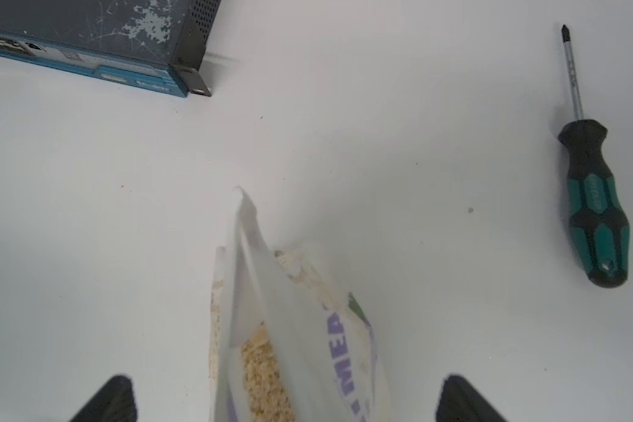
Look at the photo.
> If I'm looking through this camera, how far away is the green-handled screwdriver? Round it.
Around 25 cm
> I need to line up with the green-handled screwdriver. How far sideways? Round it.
Right: 19 cm
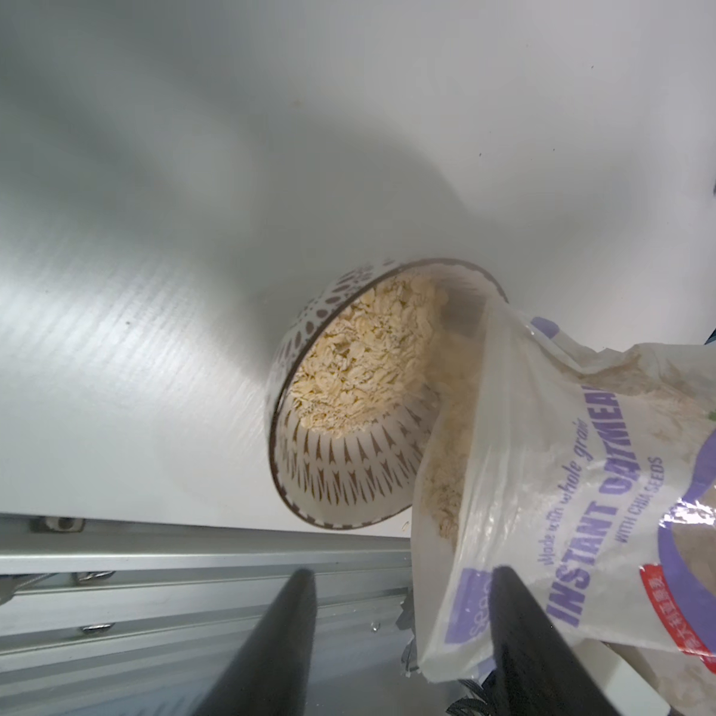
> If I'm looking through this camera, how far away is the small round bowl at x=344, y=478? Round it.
Around 19 cm
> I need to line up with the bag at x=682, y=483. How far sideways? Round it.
Right: 9 cm
